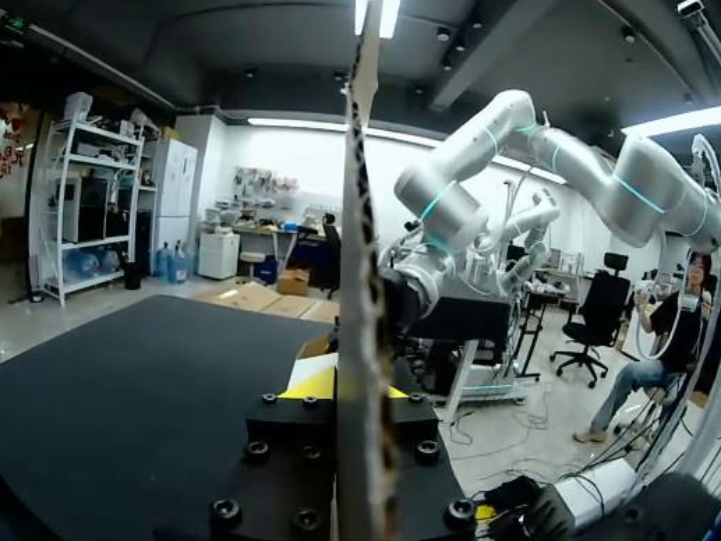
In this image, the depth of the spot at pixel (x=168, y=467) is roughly 0.20 meters.
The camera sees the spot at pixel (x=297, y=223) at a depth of 4.73 meters.
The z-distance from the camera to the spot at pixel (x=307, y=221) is 4.66 meters.
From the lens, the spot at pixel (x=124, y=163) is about 2.37 meters away.
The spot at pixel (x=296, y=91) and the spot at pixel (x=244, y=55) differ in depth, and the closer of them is the spot at pixel (x=244, y=55).
